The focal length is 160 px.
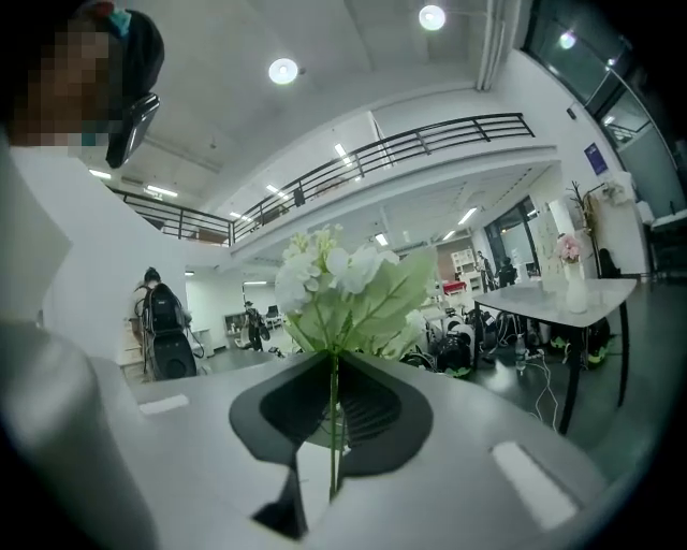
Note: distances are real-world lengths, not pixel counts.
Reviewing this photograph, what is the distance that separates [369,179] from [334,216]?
2.785ft

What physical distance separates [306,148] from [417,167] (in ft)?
12.907

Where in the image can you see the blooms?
(340, 283)

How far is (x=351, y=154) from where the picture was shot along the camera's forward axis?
2767 mm

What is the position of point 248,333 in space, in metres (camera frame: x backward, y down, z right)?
(-3.610, 1.560, -2.324)

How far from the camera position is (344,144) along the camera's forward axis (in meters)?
4.402

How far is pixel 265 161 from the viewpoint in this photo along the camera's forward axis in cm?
363.3

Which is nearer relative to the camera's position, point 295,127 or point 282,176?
point 295,127

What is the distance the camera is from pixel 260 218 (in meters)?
3.837

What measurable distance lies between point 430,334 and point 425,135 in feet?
11.008

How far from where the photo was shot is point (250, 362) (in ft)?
9.135

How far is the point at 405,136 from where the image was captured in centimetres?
245.4

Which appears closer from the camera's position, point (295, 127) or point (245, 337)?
point (295, 127)

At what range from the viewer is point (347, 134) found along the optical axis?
4.039m

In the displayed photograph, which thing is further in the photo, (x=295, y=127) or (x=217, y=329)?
(x=217, y=329)

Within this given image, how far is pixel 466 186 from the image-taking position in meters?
2.444

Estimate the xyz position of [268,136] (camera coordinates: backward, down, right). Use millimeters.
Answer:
(-3205, -3414, -1826)

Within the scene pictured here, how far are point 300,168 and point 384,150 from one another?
11.963ft
